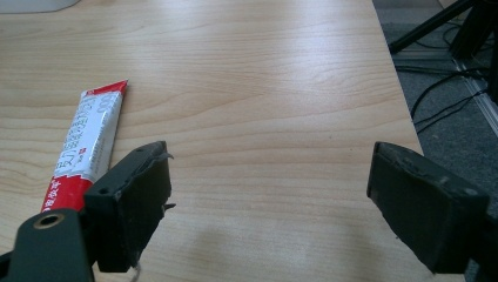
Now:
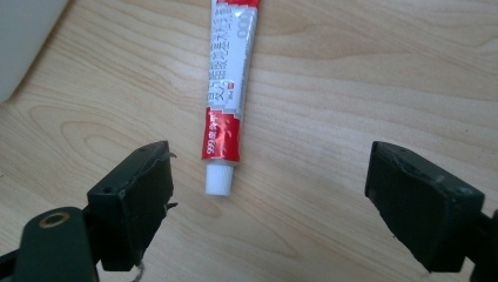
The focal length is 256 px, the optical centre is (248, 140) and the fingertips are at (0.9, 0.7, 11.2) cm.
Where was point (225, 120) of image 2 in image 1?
[69, 183]
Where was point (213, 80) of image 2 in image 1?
[64, 151]
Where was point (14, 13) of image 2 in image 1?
out of view
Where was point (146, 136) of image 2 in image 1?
out of view
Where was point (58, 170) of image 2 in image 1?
out of view
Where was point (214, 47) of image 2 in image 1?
[72, 126]
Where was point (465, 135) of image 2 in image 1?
[331, 141]
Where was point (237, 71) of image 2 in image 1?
[92, 137]
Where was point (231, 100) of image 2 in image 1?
[80, 163]
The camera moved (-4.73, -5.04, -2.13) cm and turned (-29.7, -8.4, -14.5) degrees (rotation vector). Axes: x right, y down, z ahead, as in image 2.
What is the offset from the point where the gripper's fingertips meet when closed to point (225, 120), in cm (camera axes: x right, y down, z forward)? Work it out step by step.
Same point in image 1: (69, 183)
Lens distortion: small
With the camera's turn undone = (69, 183) rotated by (29.7, 8.4, 14.5) degrees = (119, 6)
Disparity in y = 6 - 120 = -114 px
Pixels from centre = 6 - 140 = -134 px
Depth = (focal length * move down - pixels from centre * move ahead) / disparity = (256 * (-5.04) - (-134) * (-2.13)) / (-114) = (-1290.24 - 285.42) / (-114) = -1575.66 / (-114) = 13.8 cm
Right of the camera = (x - centre x) * depth / focal length = (225 - 248) * 13.8 / 256 = -1.2 cm
Down from the camera = (y - centre y) * depth / focal length = (120 - 140) * 13.8 / 256 = -1.1 cm
From the fingertips = (right, down, depth) - fingertips = (-1.2, -1.1, 13.8) - (0.9, 0.7, 11.2) = (-2.1, -1.8, 2.6) cm
Would the fingertips close on that exact spot? no
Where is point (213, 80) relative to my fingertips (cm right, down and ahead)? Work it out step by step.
Same point in image 1: (64, 151)
Lens distortion: small
With the camera's turn undone = (64, 151) rotated by (29.7, 8.4, 14.5) degrees = (112, -33)
Disparity in y = -33 - 80 = -113 px
Pixels from centre = -33 - 140 = -173 px
Depth = (focal length * move down - pixels from centre * move ahead) / disparity = (256 * (-5.04) - (-173) * (-2.13)) / (-113) = (-1290.24 - 368.49) / (-113) = -1658.73 / (-113) = 14.7 cm
Right of the camera = (x - centre x) * depth / focal length = (213 - 248) * 14.7 / 256 = -2.0 cm
Down from the camera = (y - centre y) * depth / focal length = (80 - 140) * 14.7 / 256 = -3.4 cm
From the fingertips = (right, down, depth) - fingertips = (-2.0, -3.4, 14.7) - (0.9, 0.7, 11.2) = (-2.9, -4.1, 3.5) cm
Would the fingertips close on that exact spot? no
